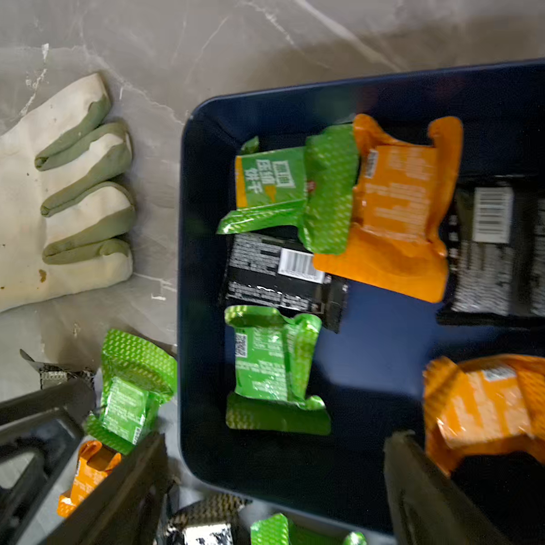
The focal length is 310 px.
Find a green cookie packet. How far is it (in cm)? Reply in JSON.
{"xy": [275, 341], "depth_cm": 18.3}
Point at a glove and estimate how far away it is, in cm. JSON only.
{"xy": [17, 216], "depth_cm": 25.4}
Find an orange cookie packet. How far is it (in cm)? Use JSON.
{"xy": [490, 400], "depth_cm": 15.1}
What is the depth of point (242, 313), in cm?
19.0
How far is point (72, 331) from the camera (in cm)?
25.6
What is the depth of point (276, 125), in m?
0.176
